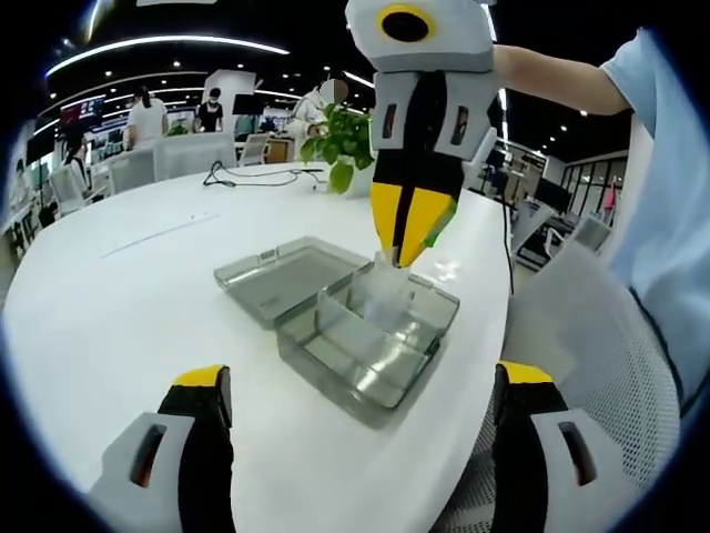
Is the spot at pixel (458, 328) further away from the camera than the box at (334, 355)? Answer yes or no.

yes

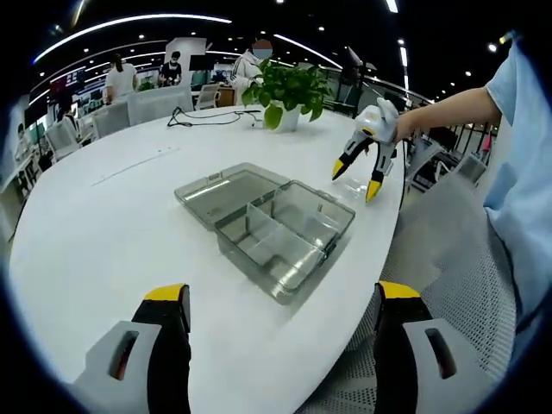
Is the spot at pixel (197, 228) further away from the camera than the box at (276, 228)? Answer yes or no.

yes

